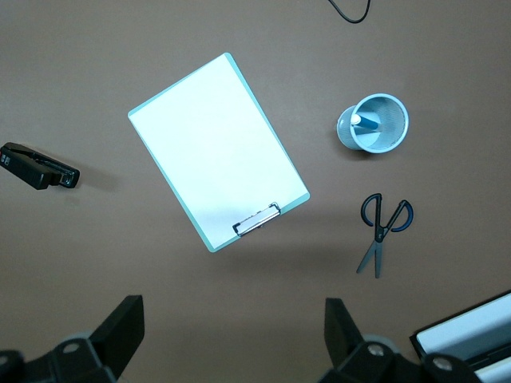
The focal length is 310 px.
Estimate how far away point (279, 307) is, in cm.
60.9
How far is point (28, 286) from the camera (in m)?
0.618
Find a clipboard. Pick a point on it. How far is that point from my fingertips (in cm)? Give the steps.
Where the fingertips would meet: pixel (237, 305), depth ~ 16.4 cm
Clipboard: pixel (204, 129), depth ~ 57.2 cm
Ahead = object depth - fingertip depth = 57.2 - 16.4 = 40.8 cm
Right of the fingertips ~ -8.7 cm
Down from the fingertips ~ -17.7 cm
Distance = sqrt(ahead**2 + right**2 + down**2) = sqrt(40.8**2 + (-8.7)**2 + (-17.7)**2) = 45.3 cm
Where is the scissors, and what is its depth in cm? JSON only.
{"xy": [380, 230], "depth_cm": 58.2}
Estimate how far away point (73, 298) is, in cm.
61.9
